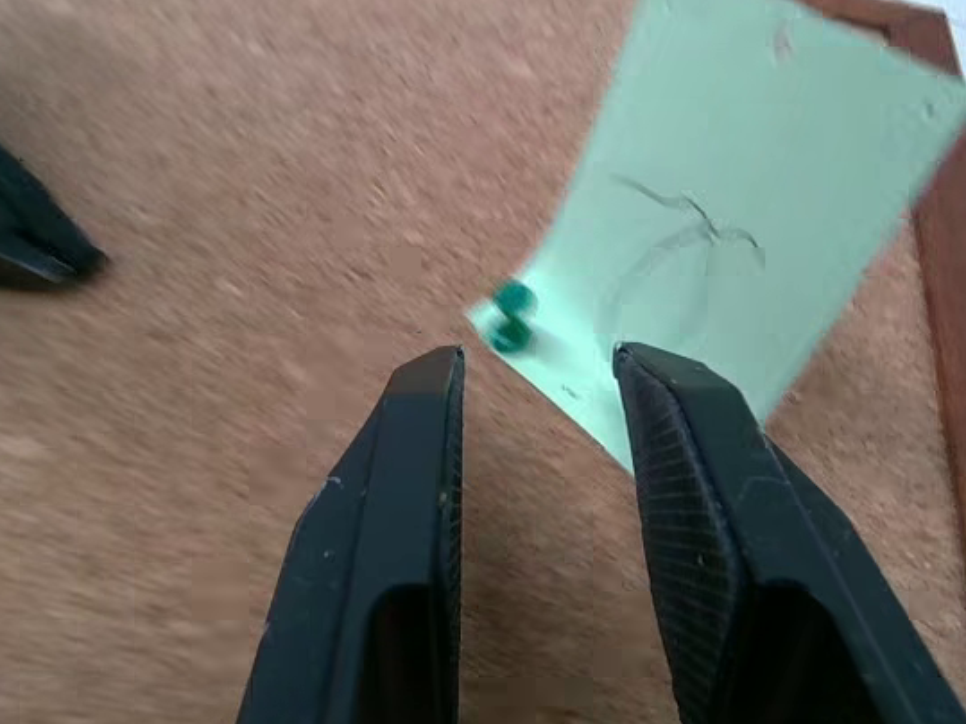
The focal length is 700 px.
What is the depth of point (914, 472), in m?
0.117
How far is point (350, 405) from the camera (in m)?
0.116
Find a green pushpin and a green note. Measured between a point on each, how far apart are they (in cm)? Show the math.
Green pushpin: at (511, 296), depth ≈ 11.9 cm
Green note: at (739, 178), depth ≈ 11.3 cm
Offset across the image ≈ 4.1 cm
Depth offset = 11.9 - 11.3 = 0.6 cm
Distance = sqrt(offset across the image^2 + depth offset^2) = sqrt(4.1^2 + 0.6^2) = 4.1 cm
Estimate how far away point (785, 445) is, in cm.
11.8
